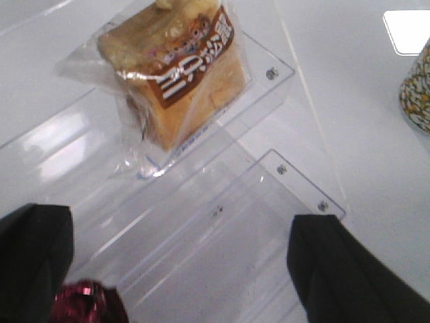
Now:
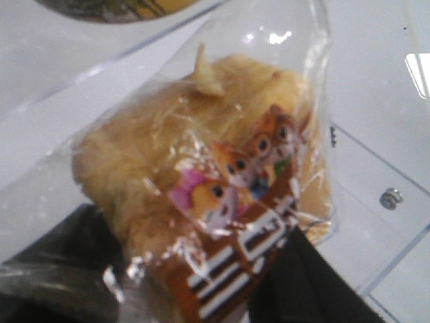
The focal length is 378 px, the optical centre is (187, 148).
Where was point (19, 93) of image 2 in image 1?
[22, 33]
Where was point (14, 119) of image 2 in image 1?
[20, 54]
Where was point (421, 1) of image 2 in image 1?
out of view
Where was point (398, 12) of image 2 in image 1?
out of view
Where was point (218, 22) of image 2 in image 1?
out of view
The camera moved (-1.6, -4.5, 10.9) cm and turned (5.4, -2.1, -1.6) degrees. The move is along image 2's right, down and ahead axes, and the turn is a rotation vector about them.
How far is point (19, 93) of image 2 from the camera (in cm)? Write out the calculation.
Same point in image 1: (22, 33)
Lens distortion: small
Corrected for the turn = (22, 33) rotated by (-5.4, 2.1, 1.6) degrees = (45, 68)
Shift in x = 45 − 19 = 26 px
Pixels from centre = 45 − 187 = -142 px
Depth = (focal length × move right − pixels from centre × move ahead) ÷ shift = (378 × (-1.6) − (-142) × 10.9) ÷ 26 = (-604.8 − (-1547.8)) ÷ 26 = 943 ÷ 26 = 36.3 cm
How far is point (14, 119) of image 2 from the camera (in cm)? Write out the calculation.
Same point in image 1: (20, 54)
Lens distortion: small
Corrected for the turn = (20, 54) rotated by (-5.4, 2.1, 1.6) degrees = (41, 88)
Shift in y = 88 − 119 = -31 px
Pixels from centre = 88 − 148 = -60 px
Depth = (focal length × move down − pixels from centre × move ahead) ÷ shift = (378 × (-4.5) − (-60) × 10.9) ÷ (-31) = (-1701 − (-654)) ÷ (-31) = -1047 ÷ (-31) = 33.8 cm
